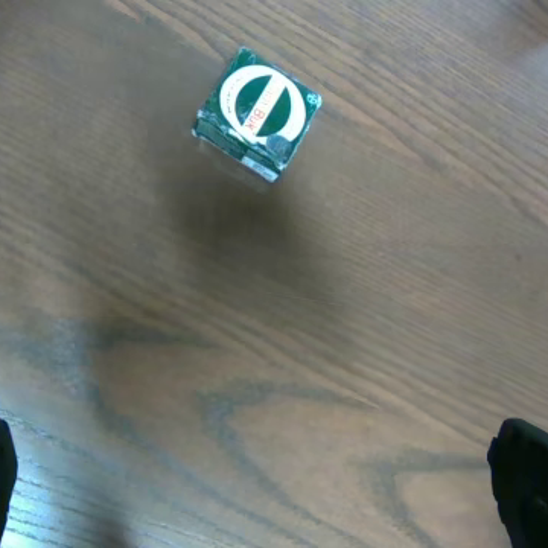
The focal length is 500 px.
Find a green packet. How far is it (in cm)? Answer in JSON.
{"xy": [261, 107], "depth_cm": 30.7}
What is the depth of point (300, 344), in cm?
30.3
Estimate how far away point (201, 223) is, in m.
0.303
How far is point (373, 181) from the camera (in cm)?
34.9
